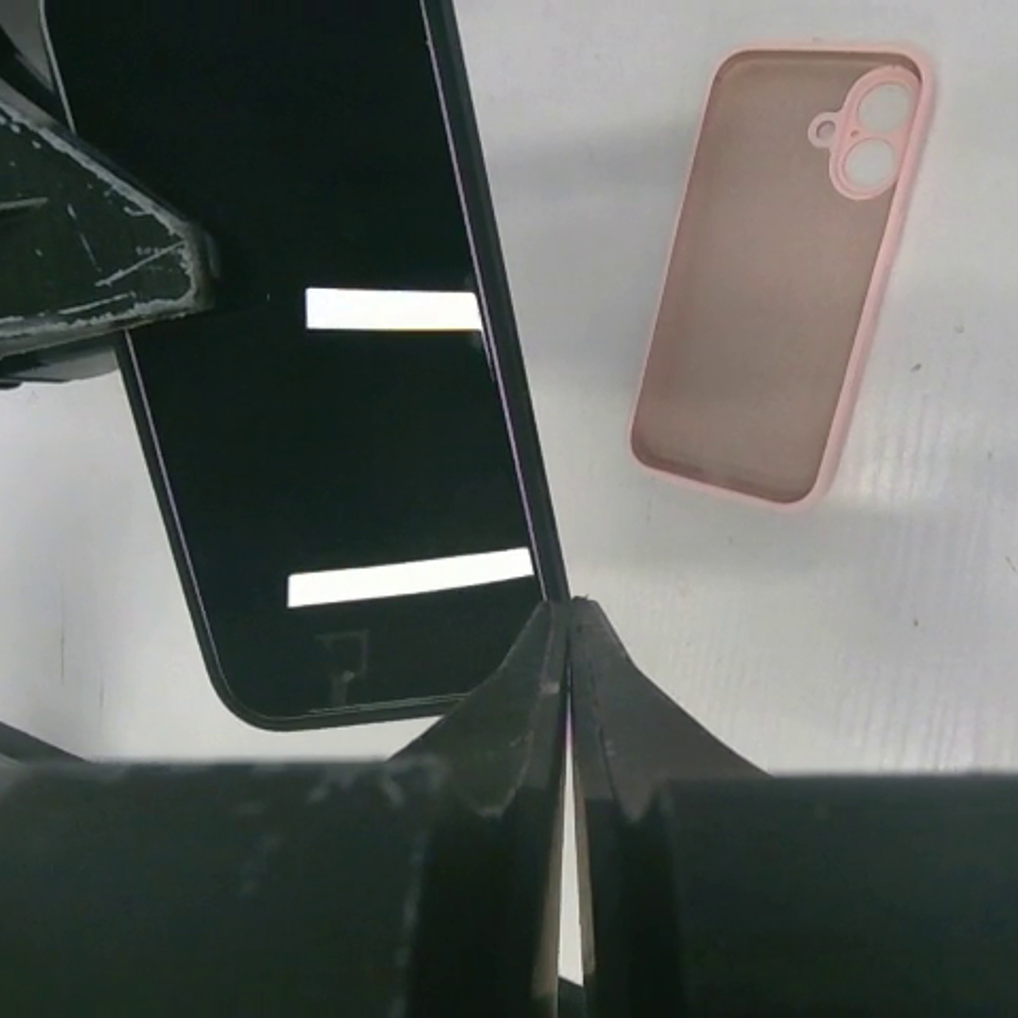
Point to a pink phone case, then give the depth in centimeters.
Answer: 770,276, 28.4cm
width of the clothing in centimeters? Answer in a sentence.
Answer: I don't see any clothing in this image.
